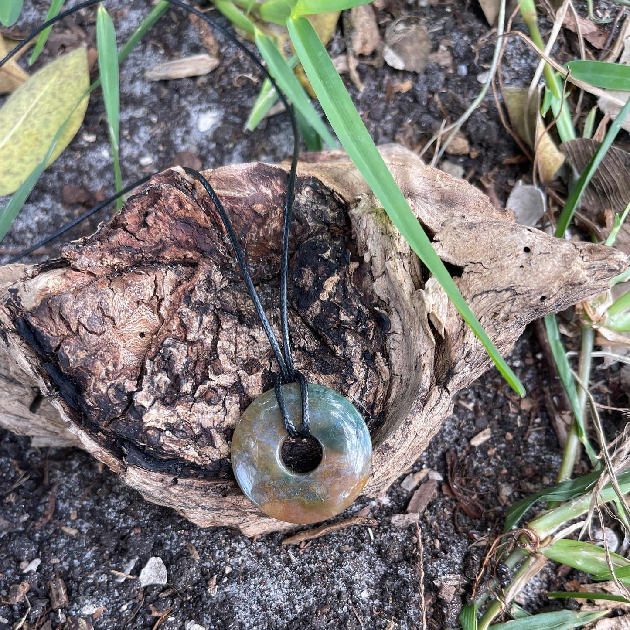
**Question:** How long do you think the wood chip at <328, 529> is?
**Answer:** About 0.029 m.

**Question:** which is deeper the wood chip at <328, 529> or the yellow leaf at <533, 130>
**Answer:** The yellow leaf.

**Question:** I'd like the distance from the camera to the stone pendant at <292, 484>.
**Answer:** About 0.213 m.

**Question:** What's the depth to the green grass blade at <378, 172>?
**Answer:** About 0.200 m.

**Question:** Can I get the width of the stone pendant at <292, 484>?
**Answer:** About 0.038 m.

